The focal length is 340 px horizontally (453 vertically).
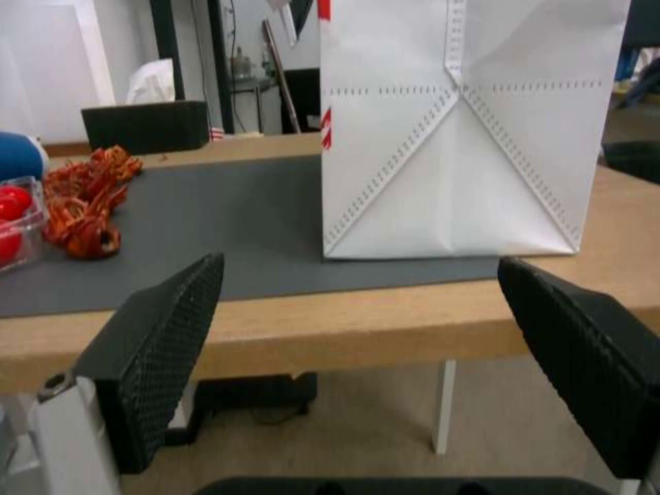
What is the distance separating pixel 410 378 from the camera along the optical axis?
4.670 feet

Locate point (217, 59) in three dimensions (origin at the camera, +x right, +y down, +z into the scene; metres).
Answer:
(-0.460, -0.580, 1.329)

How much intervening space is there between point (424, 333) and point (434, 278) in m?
0.050

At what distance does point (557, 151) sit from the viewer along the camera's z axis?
0.786 feet

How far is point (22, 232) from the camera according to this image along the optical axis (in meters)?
0.287

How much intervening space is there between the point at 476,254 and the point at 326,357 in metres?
0.141

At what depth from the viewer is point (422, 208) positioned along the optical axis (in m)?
0.258

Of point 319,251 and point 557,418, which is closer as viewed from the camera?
point 319,251

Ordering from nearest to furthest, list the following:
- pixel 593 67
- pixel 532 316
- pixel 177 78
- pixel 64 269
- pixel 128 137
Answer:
pixel 532 316
pixel 593 67
pixel 64 269
pixel 128 137
pixel 177 78

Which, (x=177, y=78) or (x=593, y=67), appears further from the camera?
(x=177, y=78)

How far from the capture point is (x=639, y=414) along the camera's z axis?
68mm

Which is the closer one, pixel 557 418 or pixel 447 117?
pixel 447 117

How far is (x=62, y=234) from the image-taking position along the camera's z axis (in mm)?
299

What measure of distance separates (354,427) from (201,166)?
953 millimetres

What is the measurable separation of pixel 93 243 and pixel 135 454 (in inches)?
11.20

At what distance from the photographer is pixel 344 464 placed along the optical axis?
1.137 meters

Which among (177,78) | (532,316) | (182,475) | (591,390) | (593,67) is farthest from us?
(182,475)

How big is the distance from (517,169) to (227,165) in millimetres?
466

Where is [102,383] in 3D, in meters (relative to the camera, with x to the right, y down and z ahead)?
(-0.045, 0.019, 0.066)

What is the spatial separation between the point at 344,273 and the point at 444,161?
0.098 meters

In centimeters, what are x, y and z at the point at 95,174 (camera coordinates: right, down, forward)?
(-33.5, -8.3, 46.8)

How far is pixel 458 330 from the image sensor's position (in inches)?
8.22

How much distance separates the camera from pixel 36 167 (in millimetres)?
543
